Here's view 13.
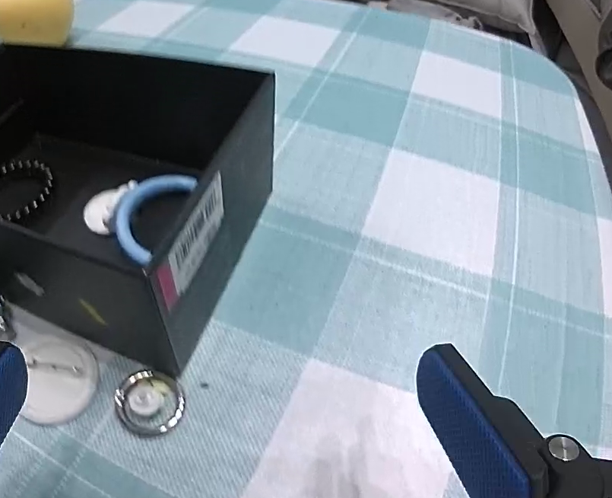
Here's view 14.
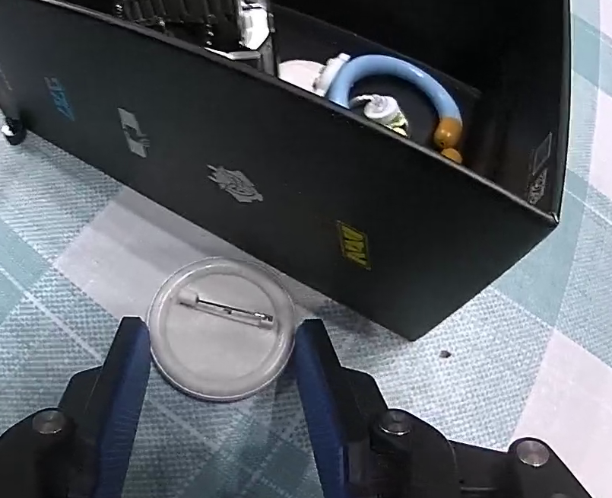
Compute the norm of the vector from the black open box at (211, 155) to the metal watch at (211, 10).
9.5 cm

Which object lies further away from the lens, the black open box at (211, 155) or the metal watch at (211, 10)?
the metal watch

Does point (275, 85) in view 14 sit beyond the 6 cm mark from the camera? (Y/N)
Y

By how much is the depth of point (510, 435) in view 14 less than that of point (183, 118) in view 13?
9.9 cm

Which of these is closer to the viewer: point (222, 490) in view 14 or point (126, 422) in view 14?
point (126, 422) in view 14

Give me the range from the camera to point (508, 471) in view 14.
7.4 cm

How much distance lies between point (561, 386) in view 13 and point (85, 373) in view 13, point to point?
21.3 cm

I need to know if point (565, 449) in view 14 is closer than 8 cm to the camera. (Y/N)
N

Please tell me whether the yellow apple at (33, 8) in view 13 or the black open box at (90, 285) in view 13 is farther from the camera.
the yellow apple

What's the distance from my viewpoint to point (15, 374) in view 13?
9.3 cm

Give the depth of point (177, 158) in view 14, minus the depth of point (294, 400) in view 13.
-6.7 cm

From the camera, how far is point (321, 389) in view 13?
18.6 cm

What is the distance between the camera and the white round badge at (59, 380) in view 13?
17.1 cm

